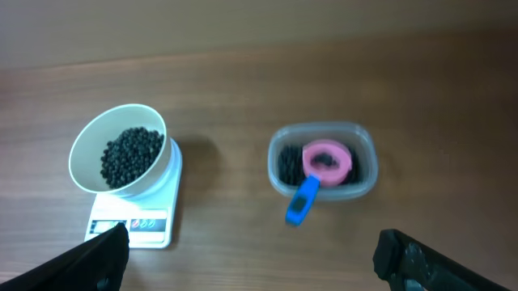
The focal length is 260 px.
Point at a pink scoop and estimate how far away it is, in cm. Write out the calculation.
Pixel: (332, 176)
Edges: (303, 163), (351, 163)
Apparent size = 351 − 303 = 48 px
Real size ≈ 7.4 cm
Distance from the camera = focal length × real size ÷ apparent size = 260 × 7.4 ÷ 48 = 40.1 cm
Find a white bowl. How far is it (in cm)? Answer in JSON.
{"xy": [126, 116], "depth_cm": 48.2}
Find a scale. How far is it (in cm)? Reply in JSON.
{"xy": [144, 211], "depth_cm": 45.1}
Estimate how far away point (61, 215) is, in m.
0.494
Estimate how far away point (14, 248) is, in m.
0.474
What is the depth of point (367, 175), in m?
0.401
